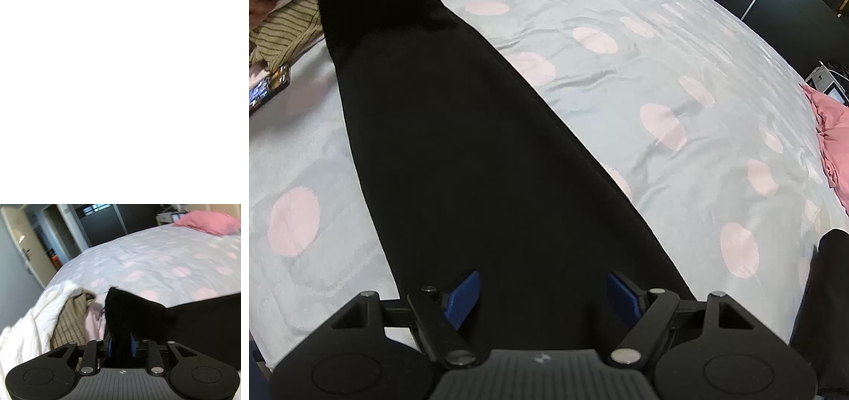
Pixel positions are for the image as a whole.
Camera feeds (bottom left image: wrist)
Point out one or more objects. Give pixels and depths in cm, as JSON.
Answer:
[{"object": "pink pillow", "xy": [208, 222], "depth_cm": 61.2}]

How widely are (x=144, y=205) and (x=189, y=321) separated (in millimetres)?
2433

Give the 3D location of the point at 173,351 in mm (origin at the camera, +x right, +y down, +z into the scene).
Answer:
(38, 36, 76)

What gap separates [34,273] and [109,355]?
78.85 inches

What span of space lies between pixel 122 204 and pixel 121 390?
2495 millimetres

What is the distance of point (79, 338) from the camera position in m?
0.22

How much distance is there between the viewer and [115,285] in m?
0.45

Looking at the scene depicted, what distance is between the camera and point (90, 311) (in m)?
0.31

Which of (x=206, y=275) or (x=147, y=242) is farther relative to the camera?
(x=147, y=242)

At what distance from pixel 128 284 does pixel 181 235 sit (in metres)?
0.68

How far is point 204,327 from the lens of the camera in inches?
7.38

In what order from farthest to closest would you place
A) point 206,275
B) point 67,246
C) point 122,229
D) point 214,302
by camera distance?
1. point 67,246
2. point 122,229
3. point 206,275
4. point 214,302

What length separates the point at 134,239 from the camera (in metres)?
0.97

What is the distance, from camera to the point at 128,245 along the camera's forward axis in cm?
86.9

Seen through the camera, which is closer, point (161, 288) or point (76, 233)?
point (161, 288)

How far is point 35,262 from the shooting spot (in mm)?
1571

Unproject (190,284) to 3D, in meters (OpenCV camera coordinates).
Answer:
(0.208, -0.055, 0.314)

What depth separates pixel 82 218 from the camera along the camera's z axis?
5.890 ft
